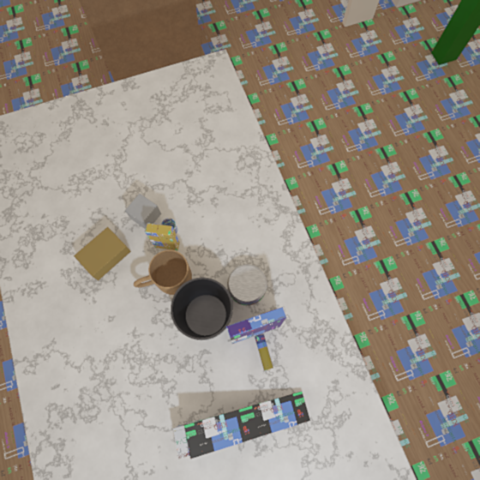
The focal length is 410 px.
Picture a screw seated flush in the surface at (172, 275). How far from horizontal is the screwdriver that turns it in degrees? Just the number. 90
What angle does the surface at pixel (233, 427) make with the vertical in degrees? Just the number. 74
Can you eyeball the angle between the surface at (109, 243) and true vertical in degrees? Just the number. 90
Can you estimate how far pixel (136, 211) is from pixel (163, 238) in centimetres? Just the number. 10.4
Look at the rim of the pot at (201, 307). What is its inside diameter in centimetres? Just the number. 11.4
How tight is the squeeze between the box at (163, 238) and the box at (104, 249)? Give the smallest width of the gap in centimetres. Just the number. 5.4
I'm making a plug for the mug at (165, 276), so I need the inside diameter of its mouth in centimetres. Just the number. 7.7
